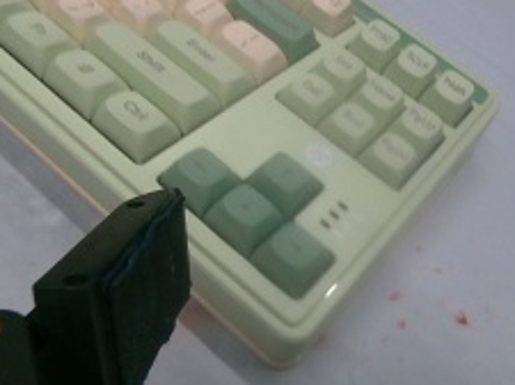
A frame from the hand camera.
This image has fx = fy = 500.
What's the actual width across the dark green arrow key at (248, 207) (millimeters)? approximately 17 mm
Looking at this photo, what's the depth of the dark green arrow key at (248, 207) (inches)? approximately 5.8 in
